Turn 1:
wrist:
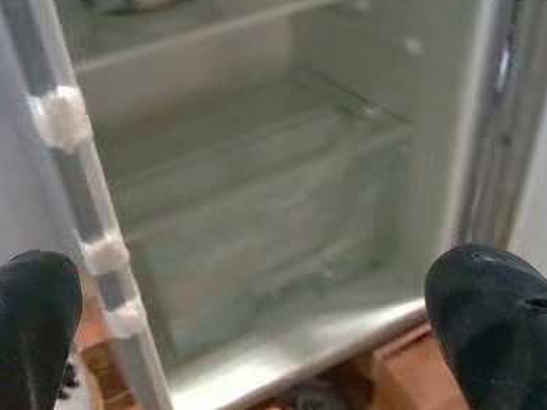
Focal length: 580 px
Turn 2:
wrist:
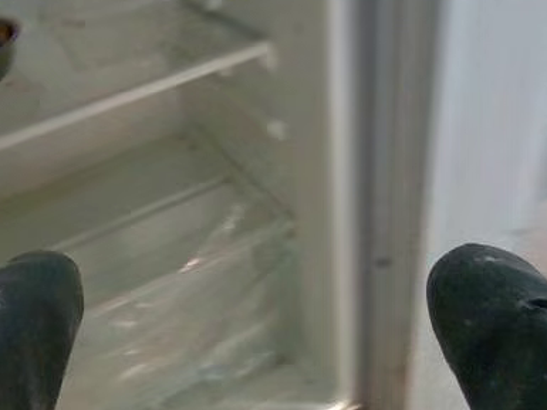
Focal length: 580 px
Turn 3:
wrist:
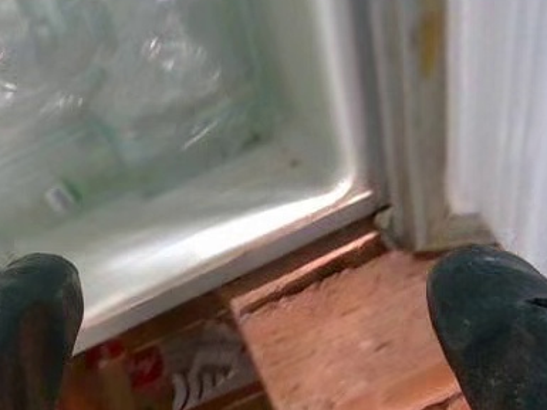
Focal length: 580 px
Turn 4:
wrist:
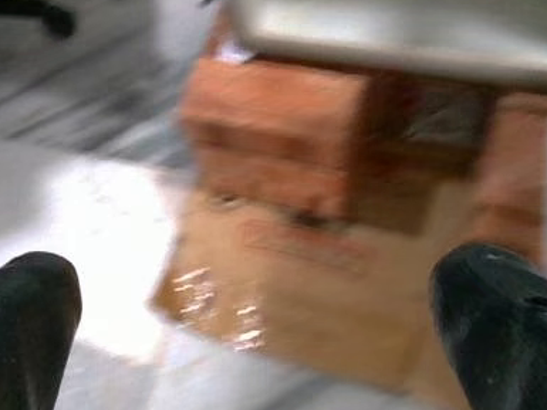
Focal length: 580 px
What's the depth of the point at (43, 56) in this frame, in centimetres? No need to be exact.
100
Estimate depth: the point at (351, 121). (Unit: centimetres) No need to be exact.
67
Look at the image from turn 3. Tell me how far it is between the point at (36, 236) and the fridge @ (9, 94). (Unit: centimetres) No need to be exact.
11
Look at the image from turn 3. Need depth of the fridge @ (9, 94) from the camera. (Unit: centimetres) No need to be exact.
35
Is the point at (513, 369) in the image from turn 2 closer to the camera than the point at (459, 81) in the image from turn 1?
yes
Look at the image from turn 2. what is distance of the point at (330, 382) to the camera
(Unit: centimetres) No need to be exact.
66
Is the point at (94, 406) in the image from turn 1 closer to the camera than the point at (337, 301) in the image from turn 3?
no
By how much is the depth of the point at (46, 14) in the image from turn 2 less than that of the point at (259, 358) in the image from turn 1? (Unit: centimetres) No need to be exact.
24
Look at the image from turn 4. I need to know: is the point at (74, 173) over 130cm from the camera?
no
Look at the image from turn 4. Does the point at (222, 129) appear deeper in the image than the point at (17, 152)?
no
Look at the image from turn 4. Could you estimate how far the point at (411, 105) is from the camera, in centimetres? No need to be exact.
90
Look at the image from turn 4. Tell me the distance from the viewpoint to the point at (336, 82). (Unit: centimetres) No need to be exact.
67
